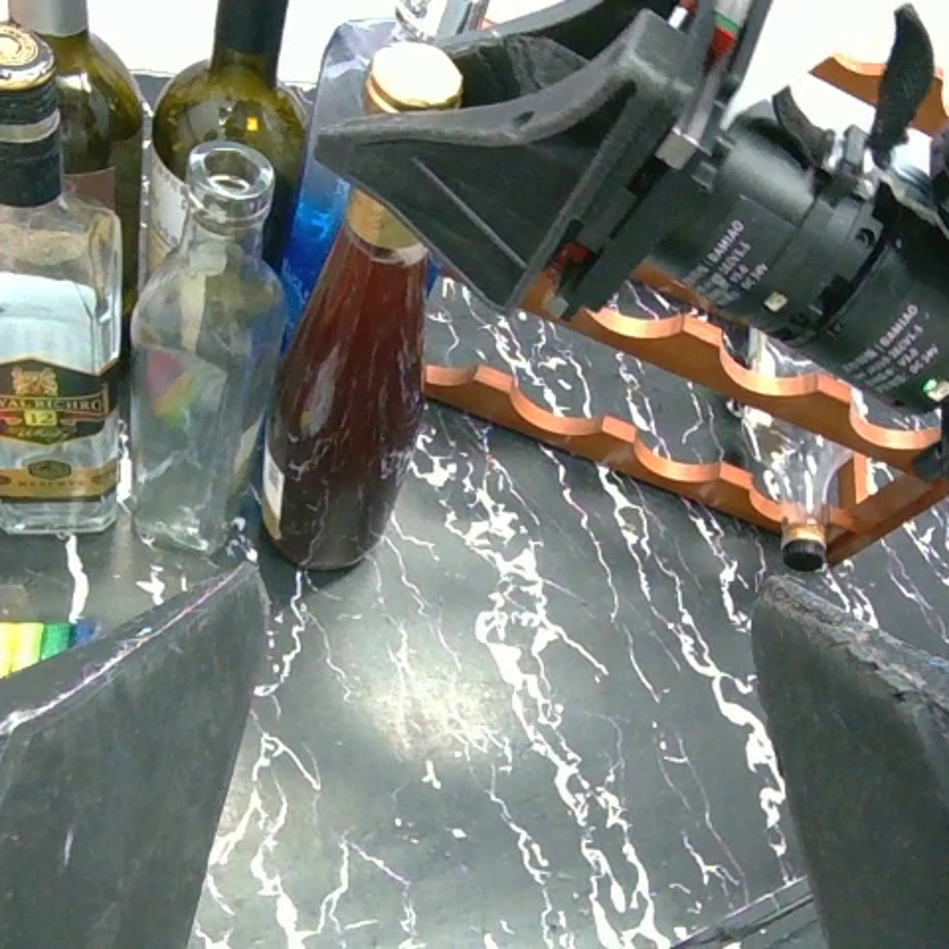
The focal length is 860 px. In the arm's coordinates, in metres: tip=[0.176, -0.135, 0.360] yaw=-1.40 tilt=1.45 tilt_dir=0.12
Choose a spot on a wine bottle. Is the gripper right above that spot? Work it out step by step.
Wine bottle: at (226, 99)
Spot straight below the gripper: (246, 865)
Error right in the picture ≈ -0.082 m
Error up in the picture ≈ 0.280 m
Picture right, in the arm's axes = (cos(yaw), sin(yaw)) = (cos(-1.40), sin(-1.40)) = (0.170, -0.985)
Picture up, in the arm's axes = (-sin(yaw), cos(yaw)) = (0.985, 0.170)
Move = error right × picture right + error up × picture up = -0.082 × (0.170, -0.985) + 0.280 × (0.985, 0.170) = (0.262, 0.128) m
Target = tip + move = (0.176, -0.135) + (0.262, 0.128) = (0.438, -0.007) m
Distance to move = √(0.262² + 0.128²) = 0.292 m
Lined up (within 0.02 m)? 0.292 ≥ 0.02, so no
